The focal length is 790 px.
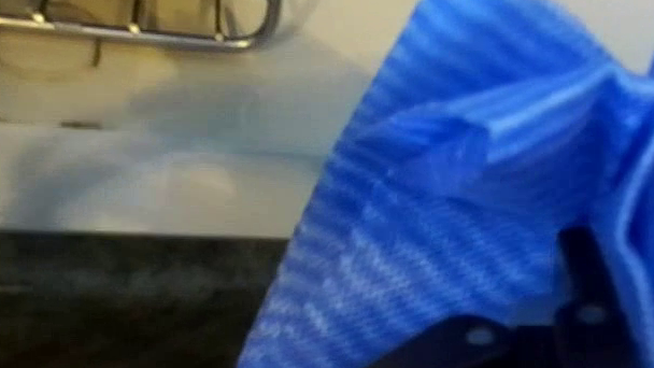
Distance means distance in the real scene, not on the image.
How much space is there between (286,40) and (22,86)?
0.075 meters

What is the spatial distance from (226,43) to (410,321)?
0.118 m

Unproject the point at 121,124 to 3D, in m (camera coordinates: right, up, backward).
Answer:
(-0.053, 0.016, -0.221)

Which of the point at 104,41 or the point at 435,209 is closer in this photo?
the point at 435,209

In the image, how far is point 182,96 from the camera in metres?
0.231

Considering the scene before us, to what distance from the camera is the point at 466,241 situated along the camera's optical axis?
0.498 ft

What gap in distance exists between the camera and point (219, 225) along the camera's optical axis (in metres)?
0.211

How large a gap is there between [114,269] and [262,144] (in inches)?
2.08

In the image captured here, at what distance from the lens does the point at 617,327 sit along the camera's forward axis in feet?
0.384

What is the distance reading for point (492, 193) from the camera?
0.146m

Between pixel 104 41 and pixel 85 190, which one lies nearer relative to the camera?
pixel 85 190

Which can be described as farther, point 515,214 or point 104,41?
point 104,41

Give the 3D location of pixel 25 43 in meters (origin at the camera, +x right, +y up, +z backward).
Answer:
(-0.080, 0.038, -0.230)

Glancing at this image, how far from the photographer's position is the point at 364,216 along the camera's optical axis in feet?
0.508

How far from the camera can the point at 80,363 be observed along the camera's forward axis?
8.22 inches

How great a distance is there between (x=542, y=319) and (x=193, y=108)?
12.3 centimetres

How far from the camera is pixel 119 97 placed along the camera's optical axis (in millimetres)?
226

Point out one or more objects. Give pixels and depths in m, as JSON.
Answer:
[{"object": "cloth", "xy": [416, 262], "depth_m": 0.153}]
